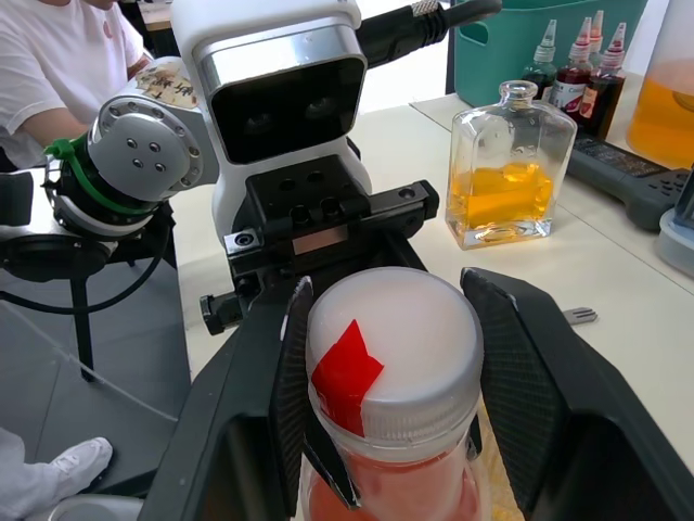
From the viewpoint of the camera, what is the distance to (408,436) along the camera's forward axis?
0.257 ft

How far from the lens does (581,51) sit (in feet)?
1.681

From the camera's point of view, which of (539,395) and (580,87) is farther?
(580,87)

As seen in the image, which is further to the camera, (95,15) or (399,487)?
(95,15)

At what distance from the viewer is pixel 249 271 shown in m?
0.131

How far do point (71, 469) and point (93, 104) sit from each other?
783 millimetres

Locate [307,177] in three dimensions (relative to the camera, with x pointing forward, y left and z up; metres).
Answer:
(0.141, 0.013, 0.027)

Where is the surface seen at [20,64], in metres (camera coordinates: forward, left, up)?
(0.815, 0.634, 0.374)

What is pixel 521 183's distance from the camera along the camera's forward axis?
37.9 centimetres

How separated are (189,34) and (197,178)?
143 mm

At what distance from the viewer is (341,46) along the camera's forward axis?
0.329ft

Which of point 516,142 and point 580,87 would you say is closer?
point 516,142

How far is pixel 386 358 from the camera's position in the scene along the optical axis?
0.260 ft

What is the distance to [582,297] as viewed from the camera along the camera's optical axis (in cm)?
35.4

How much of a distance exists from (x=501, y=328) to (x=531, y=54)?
59.9 centimetres

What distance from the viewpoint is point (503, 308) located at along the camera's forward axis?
0.255 feet

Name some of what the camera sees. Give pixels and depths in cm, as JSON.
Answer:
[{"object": "white cap", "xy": [393, 338], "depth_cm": 8.3}]

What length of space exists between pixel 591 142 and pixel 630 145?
0.082m
